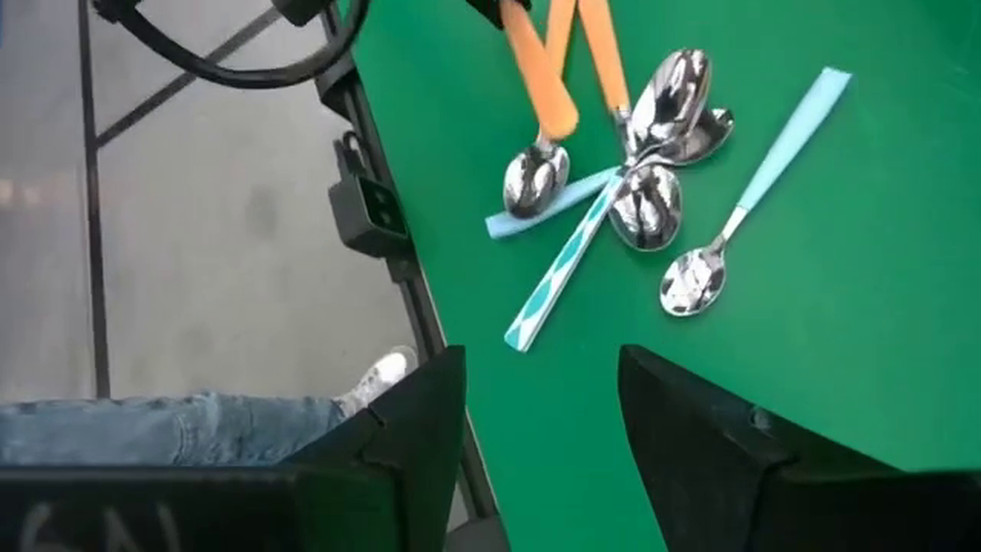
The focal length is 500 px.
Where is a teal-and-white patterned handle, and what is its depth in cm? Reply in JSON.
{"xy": [540, 304], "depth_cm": 29.7}
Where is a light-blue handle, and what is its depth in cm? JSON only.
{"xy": [813, 109], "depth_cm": 26.4}
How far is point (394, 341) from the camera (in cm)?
129.2
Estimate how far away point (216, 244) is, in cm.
161.9
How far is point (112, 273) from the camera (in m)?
1.809
